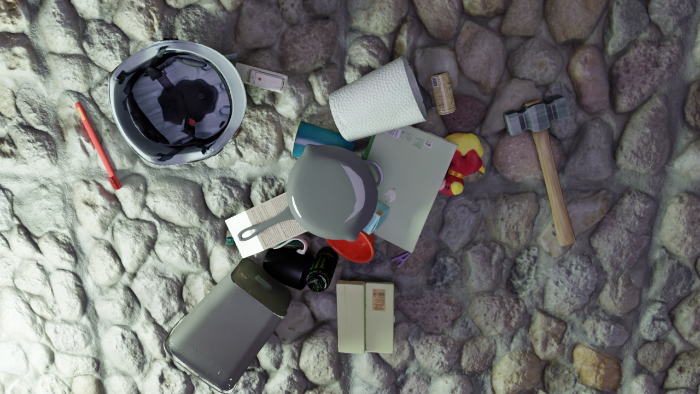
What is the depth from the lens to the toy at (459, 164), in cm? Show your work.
Edge pixels: (457, 132), (457, 195)
Actual span across the view: about 13.0 cm
Span in pixels = 195 - 132 = 63 px
Focal length: about 500 px
Depth = focal length * actual span / span in pixels = 500 * 13.0 / 63 = 103.2 cm
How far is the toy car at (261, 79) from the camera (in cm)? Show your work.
Edge pixels: (235, 67), (287, 80)
Actual span across the view: about 11.2 cm
Span in pixels = sqrt((287 - 235)^2 + (80 - 67)^2) = 54 px
Depth = focal length * actual span / span in pixels = 500 * 11.2 / 54 = 103.7 cm
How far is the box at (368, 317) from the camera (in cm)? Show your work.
Edge pixels: (362, 281), (362, 353)
Actual span across the view: about 16.9 cm
Span in pixels = 353 - 281 = 72 px
Depth = focal length * actual span / span in pixels = 500 * 16.9 / 72 = 117.4 cm
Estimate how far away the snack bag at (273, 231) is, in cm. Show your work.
Edge pixels: (238, 251), (298, 223)
Actual span across the view: about 14.8 cm
Span in pixels = sqrt((298 - 238)^2 + (251 - 223)^2) = 66 px
Depth = focal length * actual span / span in pixels = 500 * 14.8 / 66 = 112.1 cm
